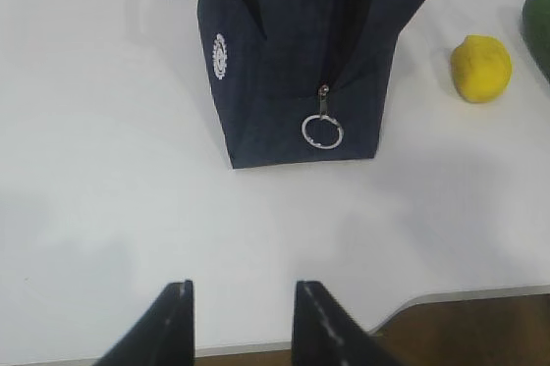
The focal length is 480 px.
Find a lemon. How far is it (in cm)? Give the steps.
Position in the image: (481, 62)
Endpoints: (481, 35), (481, 102)
Apparent size = 102 - 35 = 67 px
True size ≈ 6.2 cm
Depth = focal length * true size / apparent size = 480 * 6.2 / 67 = 44.4 cm
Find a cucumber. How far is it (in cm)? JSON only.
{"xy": [535, 14], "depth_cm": 46.9}
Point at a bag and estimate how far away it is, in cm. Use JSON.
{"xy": [300, 42], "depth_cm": 30.9}
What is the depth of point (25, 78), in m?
0.474
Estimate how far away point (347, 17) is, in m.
0.302
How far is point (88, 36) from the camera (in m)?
0.508
